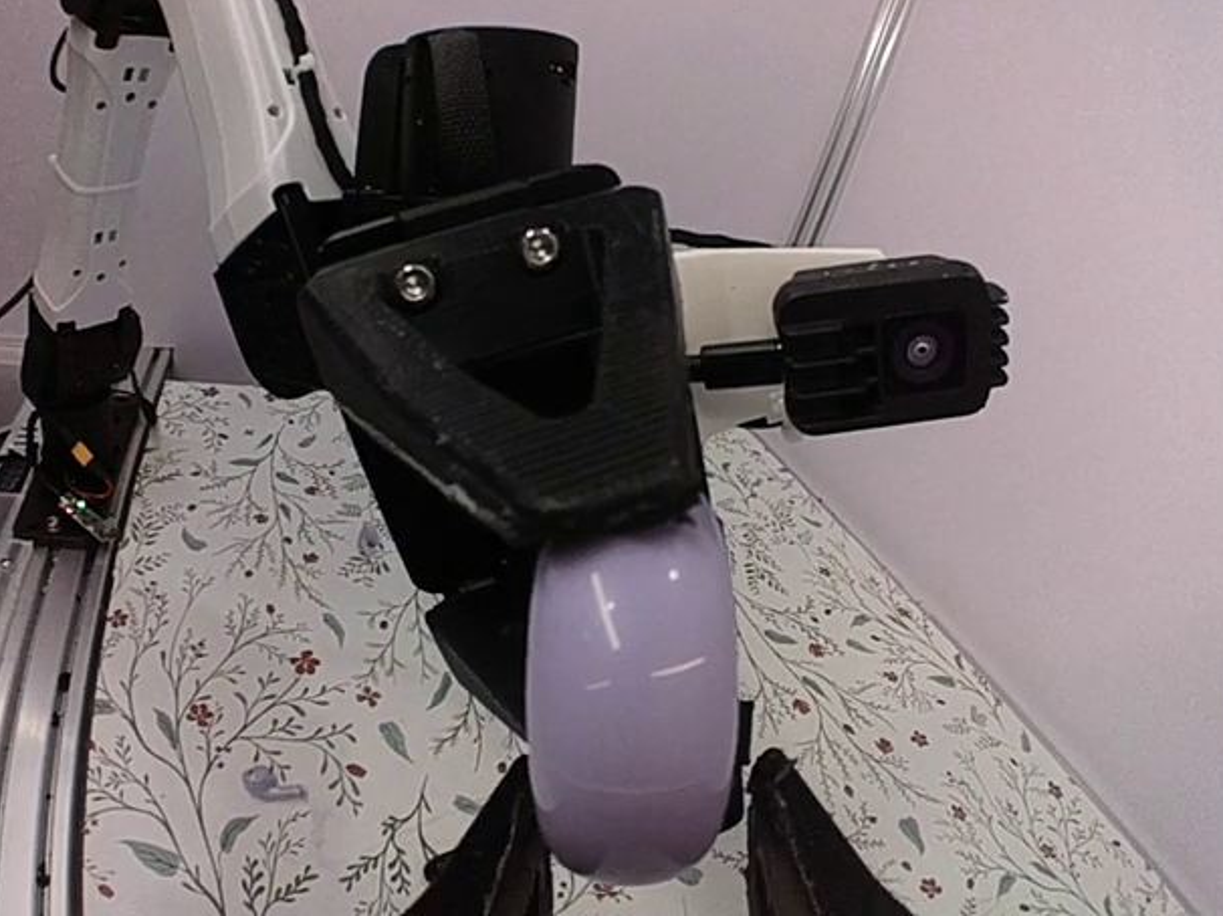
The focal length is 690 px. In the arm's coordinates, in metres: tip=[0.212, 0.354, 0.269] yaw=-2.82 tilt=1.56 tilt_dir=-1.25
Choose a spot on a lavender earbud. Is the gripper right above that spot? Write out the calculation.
Lavender earbud: pixel (632, 668)
Where the gripper would land: below the picture
Error right in the picture: about -0.015 m
Error up in the picture: about -0.020 m (measured in the arm's xy plane; from this camera angle, the point appears above the landing spot)
Picture right, in the arm's axes = (cos(yaw), sin(yaw)) = (cos(-2.82), sin(-2.82)) = (-0.949, -0.316)
Picture up, in the arm's axes = (-sin(yaw), cos(yaw)) = (0.316, -0.949)
Move = error right * picture right + error up * picture up = -0.015 * (-0.949, -0.316) + (-0.020) * (0.316, -0.949) = (0.008, 0.024) m
Target = tip + move = (0.212, 0.354) + (0.008, 0.024) = (0.220, 0.378) m
Length of the move = sqrt(0.008^2 + 0.024^2) = 0.025 m
Lined up (within 0.02 m)? 0.025 >= 0.02, so no
